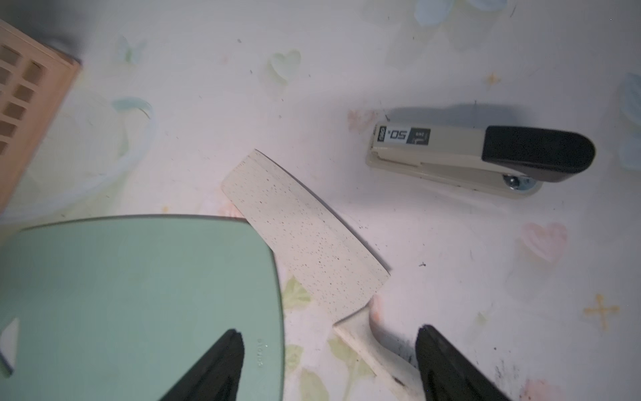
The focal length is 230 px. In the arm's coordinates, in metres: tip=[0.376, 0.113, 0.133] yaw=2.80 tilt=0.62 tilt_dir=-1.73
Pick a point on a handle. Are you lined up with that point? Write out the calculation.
Handle: pixel (360, 345)
Spot straight below the gripper: (342, 280)
Gap right in the picture ≈ 0.016 m
Gap up in the picture ≈ -0.054 m
Picture right, in the arm's axes = (cos(yaw), sin(yaw)) = (cos(2.80), sin(2.80)) = (-0.942, 0.335)
Picture up, in the arm's axes = (-sin(yaw), cos(yaw)) = (-0.335, -0.942)
Move = gap right × picture right + gap up × picture up = 0.016 × (-0.942, 0.335) + (-0.054) × (-0.335, -0.942) = (0.003, 0.056) m
New position = tip + move = (0.376, 0.113) + (0.003, 0.056) = (0.379, 0.169) m
Length of the move = √(0.003² + 0.056²) = 0.056 m
Lined up (within 0.02 m)? 0.056 ≥ 0.02, so no
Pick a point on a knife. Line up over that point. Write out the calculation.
Knife: pixel (305, 240)
Spot straight below the gripper: (342, 280)
Gap right in the picture ≈ -0.036 m
Gap up in the picture ≈ 0.036 m
Picture right, in the arm's axes = (cos(yaw), sin(yaw)) = (cos(2.80), sin(2.80)) = (-0.942, 0.335)
Picture up, in the arm's axes = (-sin(yaw), cos(yaw)) = (-0.335, -0.942)
Move = gap right × picture right + gap up × picture up = -0.036 × (-0.942, 0.335) + 0.036 × (-0.335, -0.942) = (0.022, -0.046) m
New position = tip + move = (0.376, 0.113) + (0.022, -0.046) = (0.398, 0.067) m
Length of the move = √(0.022² + (-0.046)²) = 0.051 m
Lined up before the move (within 0.02 m)? 0.051 ≥ 0.02, so no
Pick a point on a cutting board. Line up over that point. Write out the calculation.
Cutting board: pixel (139, 294)
Spot straight below the gripper: (342, 280)
Gap right in the picture ≈ -0.216 m
Gap up in the picture ≈ -0.019 m
Picture right, in the arm's axes = (cos(yaw), sin(yaw)) = (cos(2.80), sin(2.80)) = (-0.942, 0.335)
Picture up, in the arm's axes = (-sin(yaw), cos(yaw)) = (-0.335, -0.942)
Move = gap right × picture right + gap up × picture up = -0.216 × (-0.942, 0.335) + (-0.019) × (-0.335, -0.942) = (0.210, -0.054) m
New position = tip + move = (0.376, 0.113) + (0.210, -0.054) = (0.586, 0.059) m
Length of the move = √(0.210² + (-0.054)²) = 0.217 m
Lined up before the move (within 0.02 m)? 0.217 ≥ 0.02, so no
